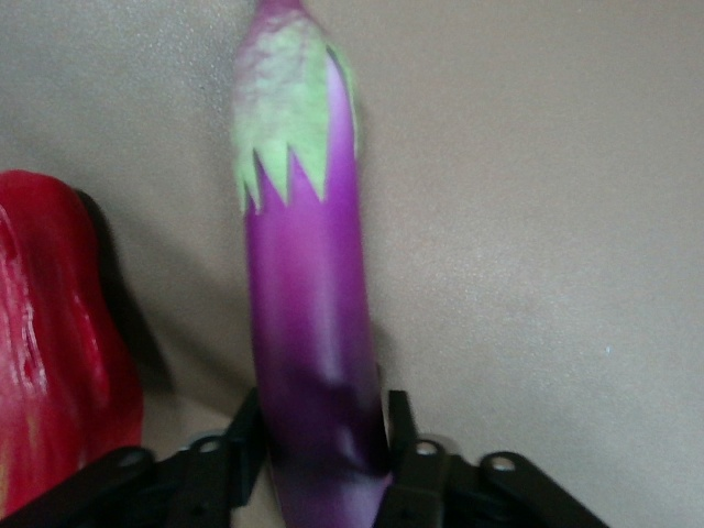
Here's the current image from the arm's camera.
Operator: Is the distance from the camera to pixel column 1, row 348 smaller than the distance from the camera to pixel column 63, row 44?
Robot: yes
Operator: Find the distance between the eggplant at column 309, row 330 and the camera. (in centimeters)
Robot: The camera is 11.9 cm from the eggplant at column 309, row 330.
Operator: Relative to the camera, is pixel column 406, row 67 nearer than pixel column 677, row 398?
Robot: yes
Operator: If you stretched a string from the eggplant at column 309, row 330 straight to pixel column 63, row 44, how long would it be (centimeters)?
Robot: About 12.2 cm apart.
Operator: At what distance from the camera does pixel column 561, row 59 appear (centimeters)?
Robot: I'd say 14.8 cm.
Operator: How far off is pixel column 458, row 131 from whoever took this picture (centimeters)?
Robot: Around 15.0 cm.
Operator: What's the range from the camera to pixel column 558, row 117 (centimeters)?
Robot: Pixel column 558, row 117 sits about 15.1 cm away.
